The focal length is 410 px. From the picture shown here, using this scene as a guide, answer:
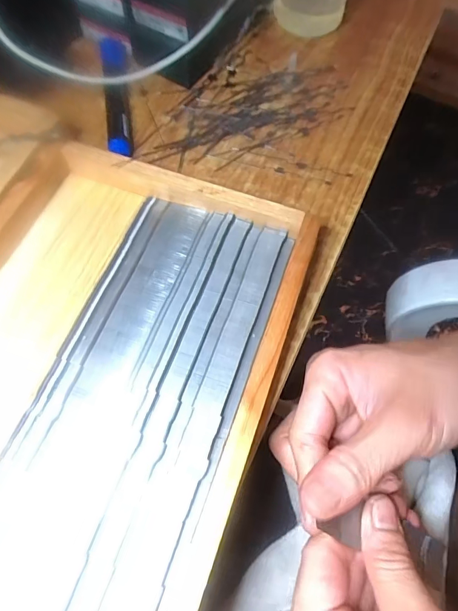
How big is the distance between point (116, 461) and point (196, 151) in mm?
231

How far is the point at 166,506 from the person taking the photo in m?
0.20

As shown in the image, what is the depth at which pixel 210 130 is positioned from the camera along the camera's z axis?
0.33 metres

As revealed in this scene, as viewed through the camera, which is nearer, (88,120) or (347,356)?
(347,356)

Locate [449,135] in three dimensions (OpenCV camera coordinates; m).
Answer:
(0.777, -0.599, 1.448)

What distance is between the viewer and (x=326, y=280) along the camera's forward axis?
10.86 inches

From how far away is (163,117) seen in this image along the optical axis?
1.109 feet

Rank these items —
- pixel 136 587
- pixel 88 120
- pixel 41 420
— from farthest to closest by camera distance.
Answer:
1. pixel 88 120
2. pixel 41 420
3. pixel 136 587

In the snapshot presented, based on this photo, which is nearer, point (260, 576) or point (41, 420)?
point (41, 420)

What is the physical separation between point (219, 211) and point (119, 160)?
0.250ft

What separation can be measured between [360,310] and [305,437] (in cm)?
92.9

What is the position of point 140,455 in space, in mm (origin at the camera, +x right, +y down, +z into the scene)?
(-46, 78, 213)

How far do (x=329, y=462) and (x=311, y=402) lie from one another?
3.6 centimetres

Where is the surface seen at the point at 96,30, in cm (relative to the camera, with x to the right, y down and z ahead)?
(-11.7, -24.3, 36.3)

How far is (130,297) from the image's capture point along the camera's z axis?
10.13 inches

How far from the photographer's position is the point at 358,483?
0.19 meters

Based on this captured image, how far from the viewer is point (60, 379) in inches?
9.23

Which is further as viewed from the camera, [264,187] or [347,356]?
[264,187]

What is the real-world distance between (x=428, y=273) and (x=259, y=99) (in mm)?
248

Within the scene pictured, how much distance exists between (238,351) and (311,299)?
0.212ft

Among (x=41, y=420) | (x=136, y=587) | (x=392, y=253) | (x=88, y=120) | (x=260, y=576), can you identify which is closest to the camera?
(x=136, y=587)

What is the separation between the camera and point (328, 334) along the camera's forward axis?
1054 millimetres

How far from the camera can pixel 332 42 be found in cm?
39.1
